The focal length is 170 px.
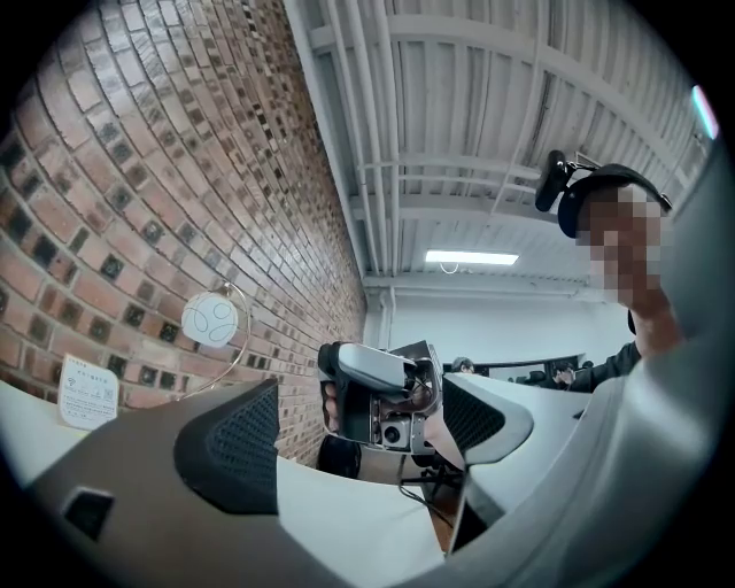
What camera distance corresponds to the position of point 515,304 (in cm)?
280.8

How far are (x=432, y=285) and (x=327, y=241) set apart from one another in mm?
2154

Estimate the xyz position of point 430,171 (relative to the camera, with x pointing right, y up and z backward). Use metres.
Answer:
(0.743, 1.276, -1.613)

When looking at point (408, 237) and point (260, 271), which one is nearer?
point (260, 271)

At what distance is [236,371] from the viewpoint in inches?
19.53

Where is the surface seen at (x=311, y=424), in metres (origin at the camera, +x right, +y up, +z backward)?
(-0.374, -1.016, -1.062)

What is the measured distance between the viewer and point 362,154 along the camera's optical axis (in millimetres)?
1203

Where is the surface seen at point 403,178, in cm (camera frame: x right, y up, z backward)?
(39.1, 103.5, -145.0)

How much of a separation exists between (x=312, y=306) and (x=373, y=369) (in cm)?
102.5

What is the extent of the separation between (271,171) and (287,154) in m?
0.177

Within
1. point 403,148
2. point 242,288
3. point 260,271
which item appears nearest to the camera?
point 242,288

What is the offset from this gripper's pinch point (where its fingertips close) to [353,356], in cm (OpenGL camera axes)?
(-1.5, -0.2, -2.3)

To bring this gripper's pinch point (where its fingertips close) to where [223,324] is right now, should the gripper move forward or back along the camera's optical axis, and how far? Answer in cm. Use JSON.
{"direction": "forward", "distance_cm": 20.1}

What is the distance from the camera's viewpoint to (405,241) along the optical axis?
8.651 feet

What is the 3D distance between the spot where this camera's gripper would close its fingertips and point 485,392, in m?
0.070

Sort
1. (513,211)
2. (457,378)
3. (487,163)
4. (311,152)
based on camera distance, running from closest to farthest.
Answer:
(457,378) < (311,152) < (487,163) < (513,211)

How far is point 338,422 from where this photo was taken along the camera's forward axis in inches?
5.55

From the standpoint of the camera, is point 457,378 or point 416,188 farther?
point 416,188

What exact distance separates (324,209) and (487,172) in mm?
1802

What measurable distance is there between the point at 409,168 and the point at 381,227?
73.7cm

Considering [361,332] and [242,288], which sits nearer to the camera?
[242,288]

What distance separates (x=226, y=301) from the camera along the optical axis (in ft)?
1.114

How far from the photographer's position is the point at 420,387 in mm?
175

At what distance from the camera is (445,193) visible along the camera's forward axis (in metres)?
1.821

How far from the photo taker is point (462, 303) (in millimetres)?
3016

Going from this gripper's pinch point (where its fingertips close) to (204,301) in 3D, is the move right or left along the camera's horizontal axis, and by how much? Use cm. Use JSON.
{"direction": "left", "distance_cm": 34.3}

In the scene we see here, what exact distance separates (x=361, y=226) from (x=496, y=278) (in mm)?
2650
